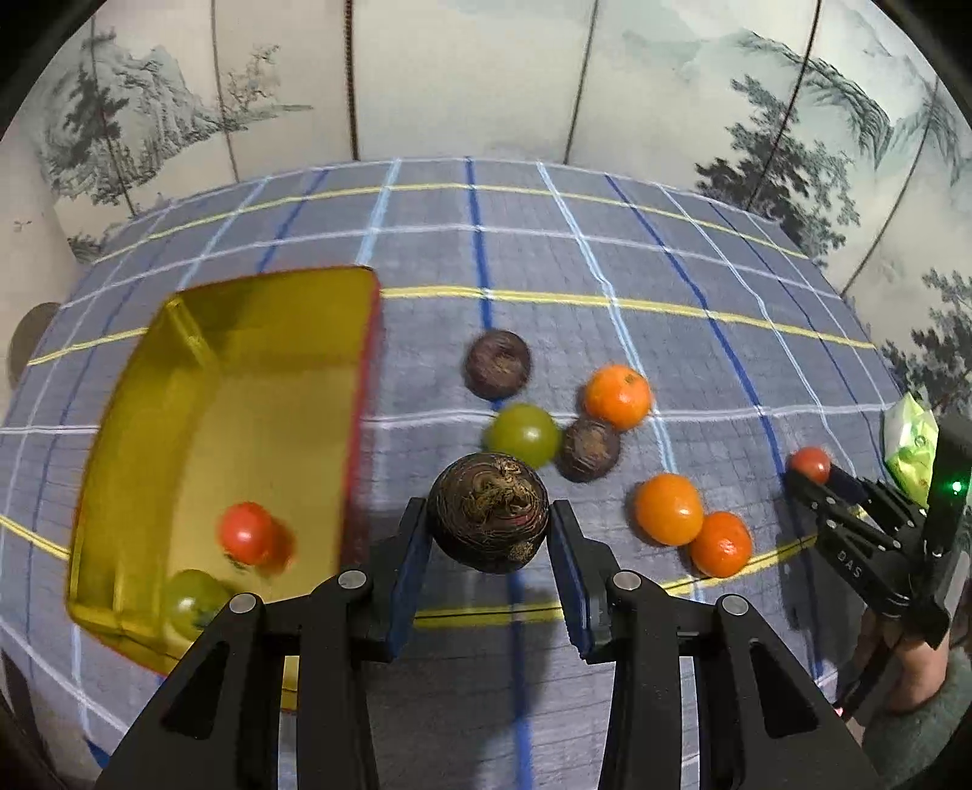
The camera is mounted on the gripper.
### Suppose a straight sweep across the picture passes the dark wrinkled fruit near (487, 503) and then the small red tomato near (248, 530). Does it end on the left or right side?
left

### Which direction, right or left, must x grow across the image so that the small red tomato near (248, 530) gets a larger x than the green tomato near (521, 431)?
left

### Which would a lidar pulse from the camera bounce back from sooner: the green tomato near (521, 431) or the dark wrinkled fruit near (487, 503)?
the dark wrinkled fruit

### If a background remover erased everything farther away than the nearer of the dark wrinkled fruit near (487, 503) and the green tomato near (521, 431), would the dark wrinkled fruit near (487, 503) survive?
yes

